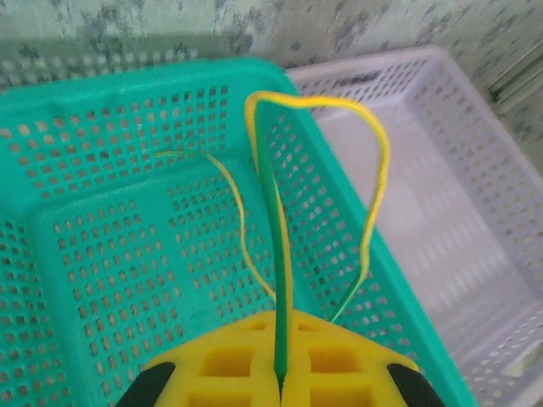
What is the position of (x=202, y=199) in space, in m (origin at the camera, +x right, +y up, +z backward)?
(-0.072, 0.004, -0.329)

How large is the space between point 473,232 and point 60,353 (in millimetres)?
440

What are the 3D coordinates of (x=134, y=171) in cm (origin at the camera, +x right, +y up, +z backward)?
(-12.9, 3.0, -30.4)

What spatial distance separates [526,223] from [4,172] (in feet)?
1.66

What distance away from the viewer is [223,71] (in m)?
0.27

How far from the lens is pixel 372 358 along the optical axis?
64mm

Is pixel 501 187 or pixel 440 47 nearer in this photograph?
pixel 501 187

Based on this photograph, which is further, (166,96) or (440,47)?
(440,47)

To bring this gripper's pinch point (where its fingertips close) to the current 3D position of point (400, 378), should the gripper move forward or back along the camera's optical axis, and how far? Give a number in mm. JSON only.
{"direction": "back", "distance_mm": 35}

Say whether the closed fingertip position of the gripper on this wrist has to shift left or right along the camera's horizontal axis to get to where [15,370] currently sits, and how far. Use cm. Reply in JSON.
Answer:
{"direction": "left", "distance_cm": 16.2}

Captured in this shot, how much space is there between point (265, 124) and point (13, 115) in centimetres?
18.4

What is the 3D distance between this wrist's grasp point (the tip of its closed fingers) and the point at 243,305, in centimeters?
21.4

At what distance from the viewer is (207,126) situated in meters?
0.31

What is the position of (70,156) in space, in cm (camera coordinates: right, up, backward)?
(-16.0, 3.7, -25.8)

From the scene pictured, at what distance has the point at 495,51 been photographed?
0.47 m

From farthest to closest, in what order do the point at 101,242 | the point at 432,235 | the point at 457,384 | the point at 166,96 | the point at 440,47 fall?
1. the point at 440,47
2. the point at 432,235
3. the point at 101,242
4. the point at 166,96
5. the point at 457,384

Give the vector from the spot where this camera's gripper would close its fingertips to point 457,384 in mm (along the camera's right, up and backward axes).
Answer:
(118, -84, -123)

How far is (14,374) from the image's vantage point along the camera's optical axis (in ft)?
0.65

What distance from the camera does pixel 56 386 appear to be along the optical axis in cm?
22.3

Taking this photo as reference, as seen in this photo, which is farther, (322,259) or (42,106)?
(322,259)

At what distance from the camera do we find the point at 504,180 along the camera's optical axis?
387mm

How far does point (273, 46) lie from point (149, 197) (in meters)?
0.19

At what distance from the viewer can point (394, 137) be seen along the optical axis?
433 millimetres

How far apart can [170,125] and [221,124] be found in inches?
1.95

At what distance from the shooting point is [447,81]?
0.41 meters

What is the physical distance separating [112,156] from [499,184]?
1.376 ft

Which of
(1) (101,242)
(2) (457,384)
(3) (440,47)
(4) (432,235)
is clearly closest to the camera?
(2) (457,384)
